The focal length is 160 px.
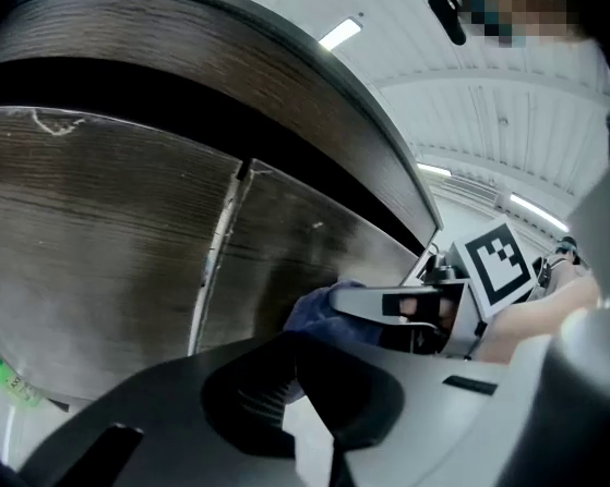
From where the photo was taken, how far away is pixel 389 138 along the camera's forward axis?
0.433 ft

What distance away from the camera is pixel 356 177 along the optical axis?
0.14 metres

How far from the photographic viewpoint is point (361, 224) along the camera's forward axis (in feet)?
0.58

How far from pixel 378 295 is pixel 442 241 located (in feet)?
15.26

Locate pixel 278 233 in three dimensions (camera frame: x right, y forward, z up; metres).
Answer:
(-0.021, 0.131, 0.008)

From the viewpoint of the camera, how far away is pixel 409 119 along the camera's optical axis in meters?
2.40

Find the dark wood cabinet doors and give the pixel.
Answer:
[92,247]

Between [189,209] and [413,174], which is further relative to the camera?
[413,174]

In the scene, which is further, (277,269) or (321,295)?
(321,295)

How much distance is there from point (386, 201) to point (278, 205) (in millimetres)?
122

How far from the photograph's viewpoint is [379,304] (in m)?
0.14

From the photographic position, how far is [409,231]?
0.24m

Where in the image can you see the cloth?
(322,308)

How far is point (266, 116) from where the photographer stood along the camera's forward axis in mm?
82

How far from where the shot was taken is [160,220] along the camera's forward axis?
81 mm

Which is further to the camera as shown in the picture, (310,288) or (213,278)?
(310,288)

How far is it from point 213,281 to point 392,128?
0.21 metres

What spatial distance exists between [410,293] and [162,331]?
234 mm

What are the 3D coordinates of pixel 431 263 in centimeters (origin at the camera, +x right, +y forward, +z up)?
(14.8, 16.8, -2.1)
